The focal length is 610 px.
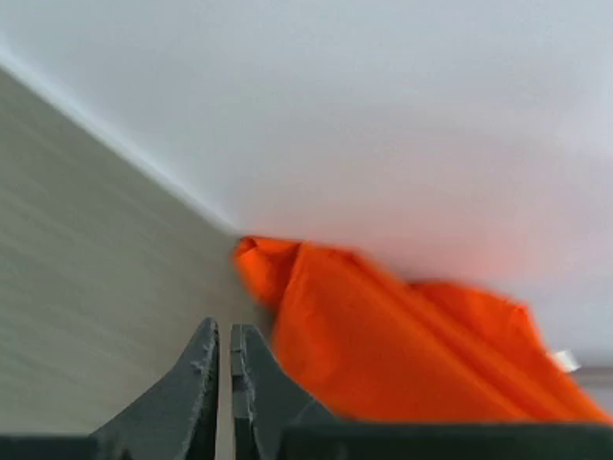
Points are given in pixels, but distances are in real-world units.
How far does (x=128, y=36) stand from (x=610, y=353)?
0.80m

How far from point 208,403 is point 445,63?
454 millimetres

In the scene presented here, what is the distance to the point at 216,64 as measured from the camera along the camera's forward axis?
527 mm

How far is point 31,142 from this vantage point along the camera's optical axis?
0.56 meters

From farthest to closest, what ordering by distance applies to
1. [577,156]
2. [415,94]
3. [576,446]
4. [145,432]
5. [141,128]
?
[141,128] → [577,156] → [415,94] → [145,432] → [576,446]

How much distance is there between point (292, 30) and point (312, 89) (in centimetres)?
6.6

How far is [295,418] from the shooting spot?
0.287 feet

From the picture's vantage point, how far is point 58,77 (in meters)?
0.57

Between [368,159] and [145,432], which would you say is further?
[368,159]

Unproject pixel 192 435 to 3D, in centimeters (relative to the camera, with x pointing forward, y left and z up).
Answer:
(7.3, 1.4, -2.5)

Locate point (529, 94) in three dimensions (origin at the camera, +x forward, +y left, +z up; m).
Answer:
(0.513, -0.177, 0.108)

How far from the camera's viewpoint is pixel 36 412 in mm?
520

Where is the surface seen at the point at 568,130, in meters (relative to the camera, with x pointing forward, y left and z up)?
(0.543, -0.219, 0.084)

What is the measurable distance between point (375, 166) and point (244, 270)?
0.772 ft

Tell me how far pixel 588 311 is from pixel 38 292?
26.48 inches

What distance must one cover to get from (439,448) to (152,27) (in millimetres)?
516

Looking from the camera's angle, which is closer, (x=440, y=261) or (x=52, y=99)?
(x=52, y=99)

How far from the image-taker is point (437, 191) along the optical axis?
2.106 ft

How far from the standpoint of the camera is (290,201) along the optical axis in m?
0.70

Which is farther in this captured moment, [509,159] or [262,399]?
[509,159]

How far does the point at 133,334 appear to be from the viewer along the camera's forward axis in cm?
62.3

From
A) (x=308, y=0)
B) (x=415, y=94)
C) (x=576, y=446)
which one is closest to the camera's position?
(x=576, y=446)

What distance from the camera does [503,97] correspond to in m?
0.52
